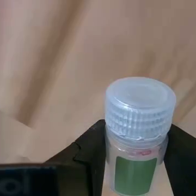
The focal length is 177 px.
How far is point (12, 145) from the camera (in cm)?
18.2
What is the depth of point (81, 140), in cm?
7.9
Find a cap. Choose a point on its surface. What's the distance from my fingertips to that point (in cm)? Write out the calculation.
Where the fingertips would meet: pixel (136, 130), depth ≈ 11.0 cm
Cap: pixel (140, 109), depth ≈ 7.4 cm
Forward = object depth - fingertip depth = 7.4 - 11.0 = -3.6 cm
Right of the fingertips ≈ -0.1 cm
Down from the fingertips ≈ -1.5 cm
Distance = √(forward² + right² + down²) = √((-3.6)² + (-0.1)² + (-1.5)²) = 3.9 cm
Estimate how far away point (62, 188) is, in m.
0.046
